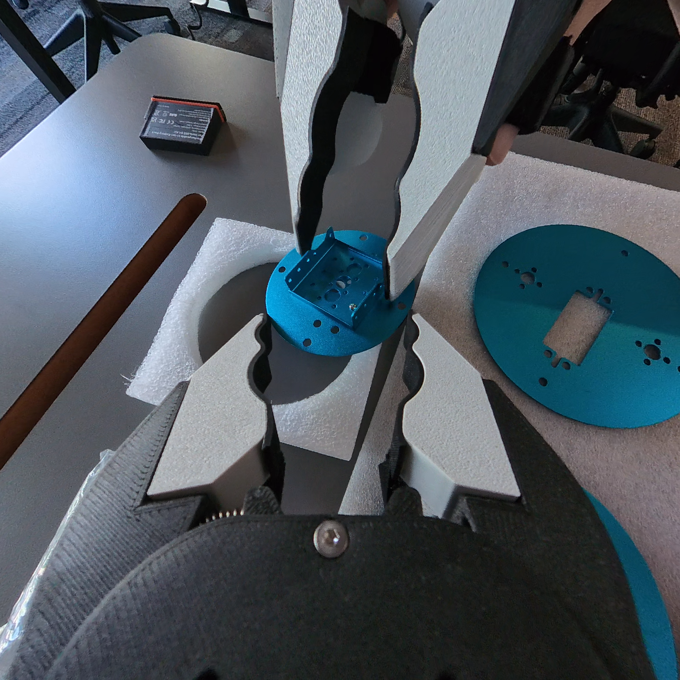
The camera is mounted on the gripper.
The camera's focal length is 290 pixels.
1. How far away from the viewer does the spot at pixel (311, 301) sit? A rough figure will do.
approx. 6 inches
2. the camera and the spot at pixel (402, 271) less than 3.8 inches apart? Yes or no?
no
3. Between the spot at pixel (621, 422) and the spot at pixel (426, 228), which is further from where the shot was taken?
the spot at pixel (621, 422)
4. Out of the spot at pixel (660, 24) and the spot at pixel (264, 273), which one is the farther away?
the spot at pixel (660, 24)
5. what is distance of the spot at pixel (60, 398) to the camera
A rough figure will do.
approx. 6 inches
